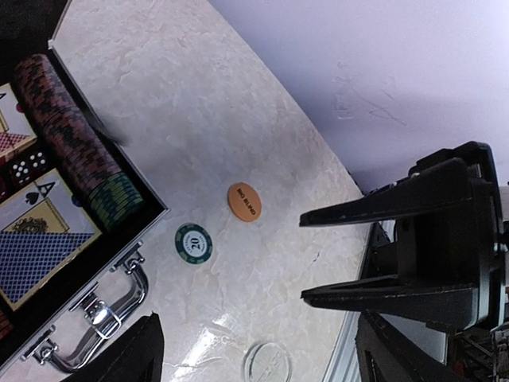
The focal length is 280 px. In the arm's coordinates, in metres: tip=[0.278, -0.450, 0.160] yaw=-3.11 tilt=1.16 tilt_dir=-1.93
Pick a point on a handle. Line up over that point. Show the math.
Handle: pixel (105, 318)
Spot straight below the gripper: (136, 333)
Offset right in the picture ≈ -0.030 m
Offset up in the picture ≈ 0.007 m
Picture right, in the arm's axes = (cos(yaw), sin(yaw)) = (cos(-3.11), sin(-3.11)) = (-1.000, -0.032)
Picture up, in the arm's axes = (-sin(yaw), cos(yaw)) = (0.032, -1.000)
Move = offset right × picture right + offset up × picture up = -0.030 × (-1.000, -0.032) + 0.007 × (0.032, -1.000) = (0.030, -0.006) m
Target = tip + move = (0.278, -0.450) + (0.030, -0.006) = (0.308, -0.456) m
Distance to move = √(0.030² + (-0.006)²) = 0.031 m
Already lined up (within 0.02 m)? 0.031 ≥ 0.02, so no
